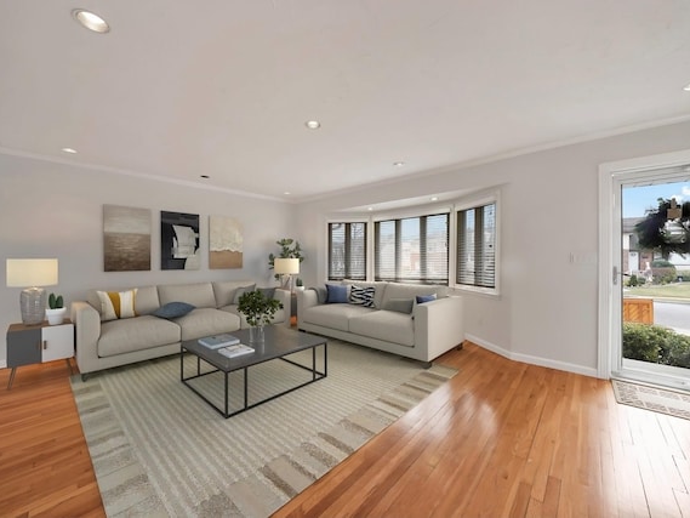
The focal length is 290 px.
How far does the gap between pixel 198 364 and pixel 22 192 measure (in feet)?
9.24

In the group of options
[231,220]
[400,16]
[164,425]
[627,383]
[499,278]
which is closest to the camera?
[400,16]

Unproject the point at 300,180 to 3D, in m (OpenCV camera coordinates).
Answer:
(-0.67, -1.22, 4.58)

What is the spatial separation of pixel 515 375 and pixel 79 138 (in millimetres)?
5009

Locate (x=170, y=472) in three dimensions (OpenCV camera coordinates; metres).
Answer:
(-0.99, 1.22, 1.74)

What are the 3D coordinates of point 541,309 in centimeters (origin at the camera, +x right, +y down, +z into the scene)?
(220, 57, 316)

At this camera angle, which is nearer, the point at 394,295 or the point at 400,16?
the point at 400,16

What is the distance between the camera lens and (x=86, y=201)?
12.8 feet

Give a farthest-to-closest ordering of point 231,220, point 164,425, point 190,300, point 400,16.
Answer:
point 231,220 > point 190,300 > point 164,425 > point 400,16

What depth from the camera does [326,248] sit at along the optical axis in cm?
602

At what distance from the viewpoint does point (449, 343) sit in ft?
11.6

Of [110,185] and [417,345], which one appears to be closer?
[417,345]

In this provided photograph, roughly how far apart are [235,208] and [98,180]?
182 cm

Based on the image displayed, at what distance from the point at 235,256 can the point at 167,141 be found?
249cm

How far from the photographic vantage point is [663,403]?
2320 mm

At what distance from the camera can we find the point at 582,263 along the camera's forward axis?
288cm

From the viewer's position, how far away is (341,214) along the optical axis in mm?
5892

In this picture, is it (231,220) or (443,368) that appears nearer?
(443,368)

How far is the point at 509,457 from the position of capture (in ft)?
5.79

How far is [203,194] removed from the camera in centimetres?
490

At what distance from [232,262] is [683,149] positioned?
575 cm

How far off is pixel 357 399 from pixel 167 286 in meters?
3.21

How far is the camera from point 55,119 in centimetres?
266
